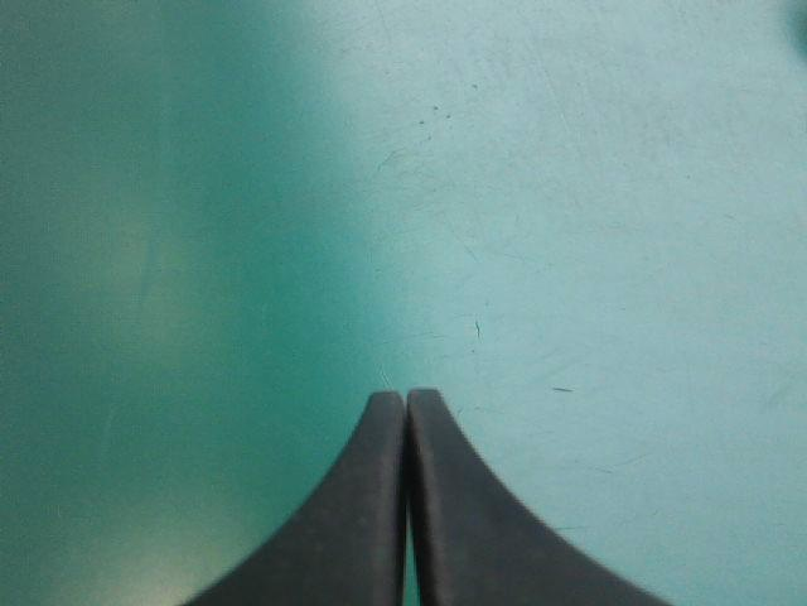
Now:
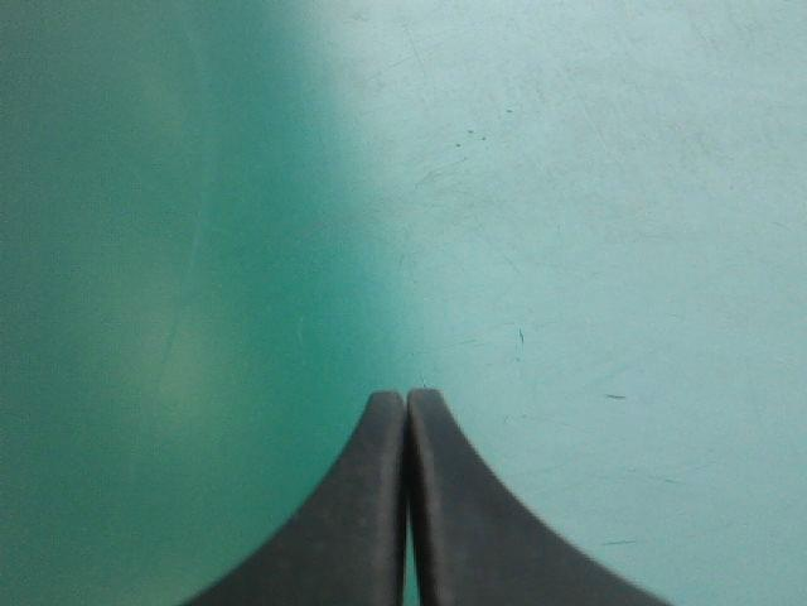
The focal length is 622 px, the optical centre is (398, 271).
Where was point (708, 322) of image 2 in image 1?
[653, 317]
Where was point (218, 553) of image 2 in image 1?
[188, 537]
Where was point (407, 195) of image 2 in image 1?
[370, 176]
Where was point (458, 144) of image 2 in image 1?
[422, 121]
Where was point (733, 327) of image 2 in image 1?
[676, 322]
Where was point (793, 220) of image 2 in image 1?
[743, 213]
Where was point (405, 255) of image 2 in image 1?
[367, 242]
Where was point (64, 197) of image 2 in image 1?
[17, 169]
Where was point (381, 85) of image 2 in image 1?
[344, 51]
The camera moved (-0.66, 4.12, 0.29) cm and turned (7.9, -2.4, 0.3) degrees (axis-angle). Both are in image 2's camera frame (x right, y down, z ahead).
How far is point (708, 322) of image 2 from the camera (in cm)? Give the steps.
Match in image 1: (653, 317)
Lens distortion: small
Corrected for the turn = (653, 317) rotated by (-7.9, 2.4, -0.3) degrees = (690, 405)
Parallax in y = 405 − 322 = 83 px
Pixels from centre = 405 − 271 = 134 px
Depth = (focal length × move down − pixels from centre × move ahead) / parallax = (622 × 4.12 − 134 × 0.29) / 83 = (2562.64 − 38.86) / 83 = 2523.78 / 83 = 30.4 cm
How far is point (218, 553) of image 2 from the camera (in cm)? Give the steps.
Match in image 1: (188, 537)
Lens distortion: small
Corrected for the turn = (188, 537) rotated by (-7.9, 2.4, -0.3) degrees = (204, 642)
Parallax in y = 642 − 553 = 89 px
Pixels from centre = 642 − 271 = 371 px
Depth = (focal length × move down − pixels from centre × move ahead) / parallax = (622 × 4.12 − 371 × 0.29) / 89 = (2562.64 − 107.59) / 89 = 2455.05 / 89 = 27.6 cm
